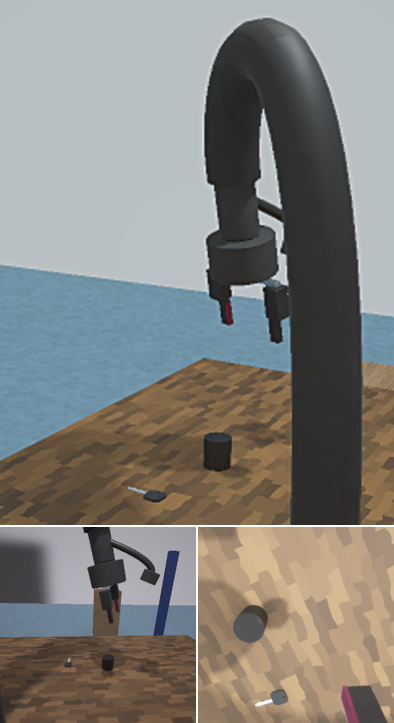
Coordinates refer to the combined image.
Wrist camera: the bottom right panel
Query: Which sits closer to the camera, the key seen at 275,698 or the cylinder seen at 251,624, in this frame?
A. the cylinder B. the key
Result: A
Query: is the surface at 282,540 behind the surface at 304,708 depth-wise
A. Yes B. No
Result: B
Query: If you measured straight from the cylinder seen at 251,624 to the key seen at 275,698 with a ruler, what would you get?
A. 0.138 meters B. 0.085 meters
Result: A
